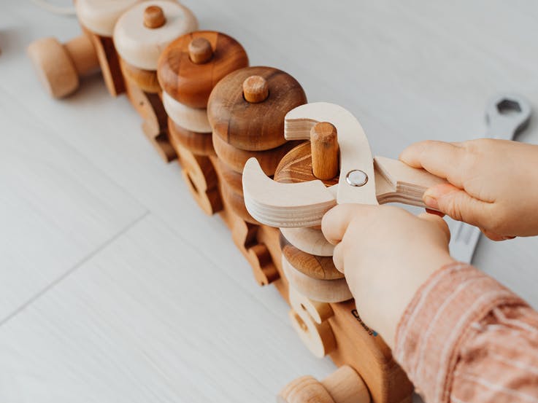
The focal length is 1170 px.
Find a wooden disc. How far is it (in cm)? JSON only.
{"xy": [254, 116], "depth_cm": 69.5}
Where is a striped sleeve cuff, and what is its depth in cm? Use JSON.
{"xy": [443, 327], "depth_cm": 57.2}
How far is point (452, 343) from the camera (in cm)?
57.0
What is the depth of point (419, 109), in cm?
93.6
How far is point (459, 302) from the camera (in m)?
0.574
